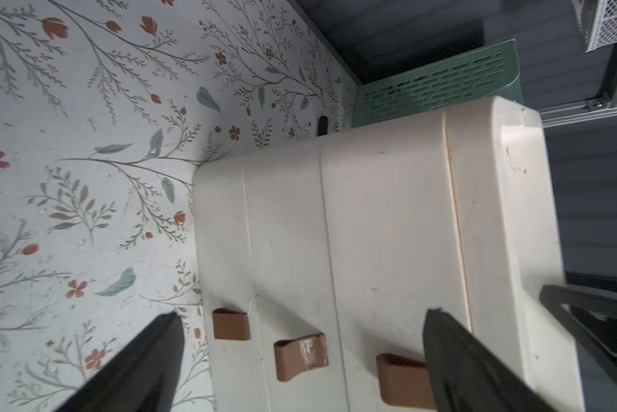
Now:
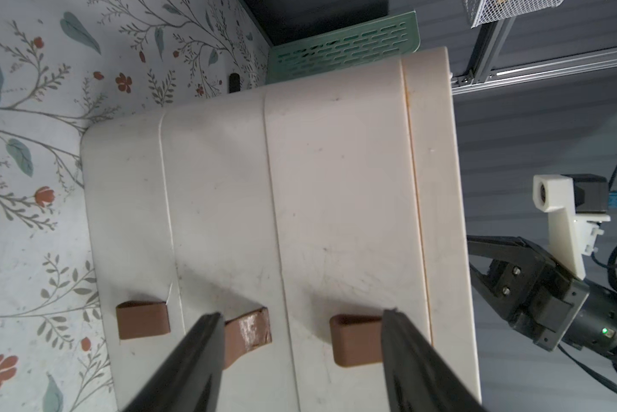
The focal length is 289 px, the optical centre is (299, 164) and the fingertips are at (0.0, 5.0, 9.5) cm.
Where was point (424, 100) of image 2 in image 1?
[467, 155]
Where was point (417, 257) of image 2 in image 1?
[462, 310]
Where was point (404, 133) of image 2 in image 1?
[446, 187]
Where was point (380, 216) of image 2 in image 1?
[425, 264]
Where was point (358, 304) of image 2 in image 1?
[404, 346]
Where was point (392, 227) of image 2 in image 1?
[437, 275]
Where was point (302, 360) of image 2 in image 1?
[354, 389]
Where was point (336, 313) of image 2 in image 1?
[383, 351]
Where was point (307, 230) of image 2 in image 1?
[360, 269]
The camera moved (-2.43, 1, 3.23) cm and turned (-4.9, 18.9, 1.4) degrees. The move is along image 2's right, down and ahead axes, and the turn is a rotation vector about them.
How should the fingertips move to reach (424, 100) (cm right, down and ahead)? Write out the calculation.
Same point in image 1: (467, 155)
Lens distortion: small
Without the rotation = (467, 155) rotated by (4.9, -18.9, -1.4) degrees = (357, 130)
Shift in x = 357 - 424 = -67 px
Pixels from centre = 357 - 299 = 58 px
Depth = (focal length * move right - pixels from centre * move ahead) / shift = (289 * (-2.43) - 58 * 3.23) / (-67) = (-702.27 - 187.34) / (-67) = -889.61 / (-67) = 13.3 cm
Right of the camera ≈ 5.8 cm
Down from the camera ≈ -2.8 cm
From the fingertips = (right, down, depth) - fingertips = (5.8, -2.8, 13.3) - (0.0, 5.0, 9.5) = (5.8, -7.8, 3.8) cm
Between the fingers? no
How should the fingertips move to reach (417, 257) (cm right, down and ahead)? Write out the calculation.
Same point in image 1: (462, 310)
Lens distortion: small
Without the rotation = (462, 310) rotated by (4.9, -18.9, -1.4) degrees = (352, 263)
Shift in x = 352 - 417 = -65 px
Pixels from centre = 352 - 299 = 53 px
Depth = (focal length * move right - pixels from centre * move ahead) / shift = (289 * (-2.43) - 53 * 3.23) / (-65) = (-702.27 - 171.19) / (-65) = -873.46 / (-65) = 13.4 cm
Right of the camera ≈ 5.5 cm
Down from the camera ≈ 4.0 cm
From the fingertips = (right, down, depth) - fingertips = (5.5, 4.0, 13.4) - (0.0, 5.0, 9.5) = (5.5, -1.0, 3.9) cm
Between the fingers? no
